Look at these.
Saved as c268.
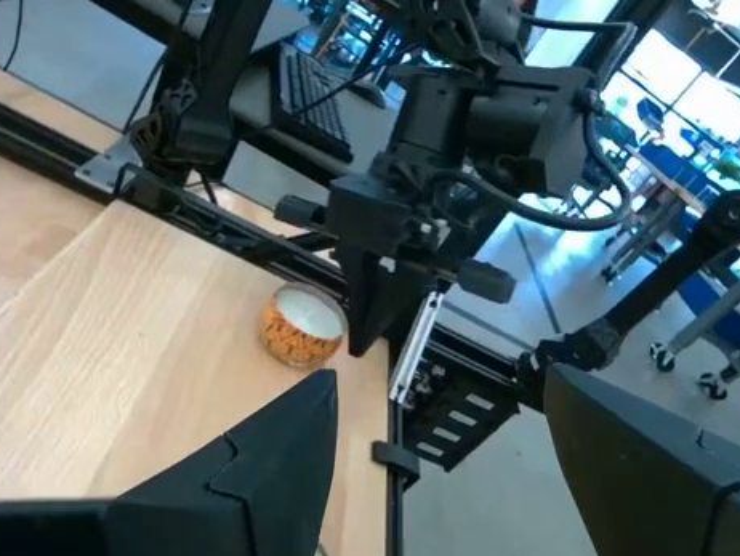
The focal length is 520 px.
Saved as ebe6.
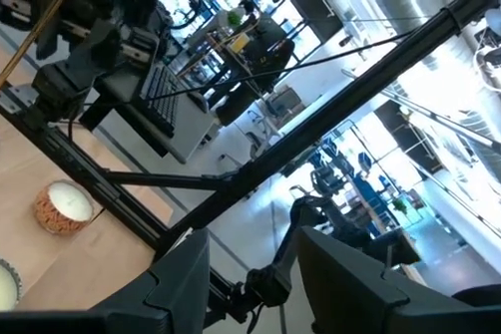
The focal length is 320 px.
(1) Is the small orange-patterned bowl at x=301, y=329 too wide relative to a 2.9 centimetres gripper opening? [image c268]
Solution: yep
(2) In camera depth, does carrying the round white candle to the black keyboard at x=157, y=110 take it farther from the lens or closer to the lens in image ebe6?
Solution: farther
